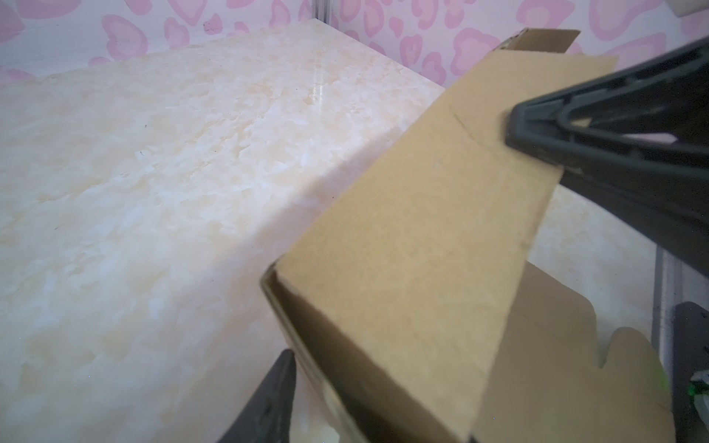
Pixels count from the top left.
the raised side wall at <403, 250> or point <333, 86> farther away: point <333, 86>
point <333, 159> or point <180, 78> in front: point <333, 159>
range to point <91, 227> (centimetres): 22.0
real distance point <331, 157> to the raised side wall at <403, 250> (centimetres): 26.7
